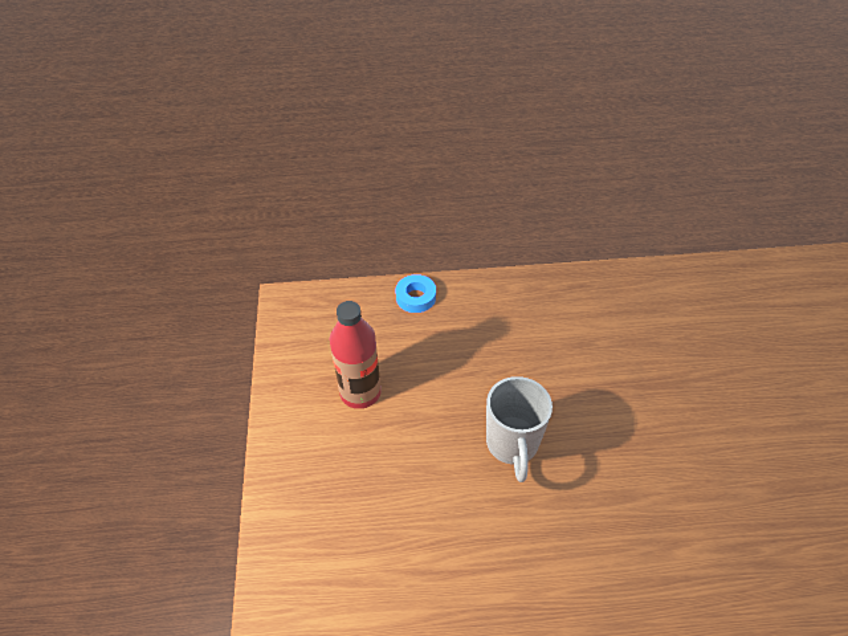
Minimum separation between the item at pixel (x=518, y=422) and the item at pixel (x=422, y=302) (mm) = 221
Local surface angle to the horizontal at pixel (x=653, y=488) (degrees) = 0
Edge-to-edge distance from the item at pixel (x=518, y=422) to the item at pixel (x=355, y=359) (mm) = 157
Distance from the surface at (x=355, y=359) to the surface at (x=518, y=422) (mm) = 245
